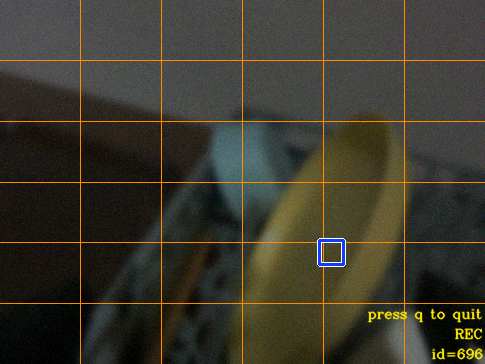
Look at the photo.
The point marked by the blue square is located 0.16 metres from the end effector's fingertips.
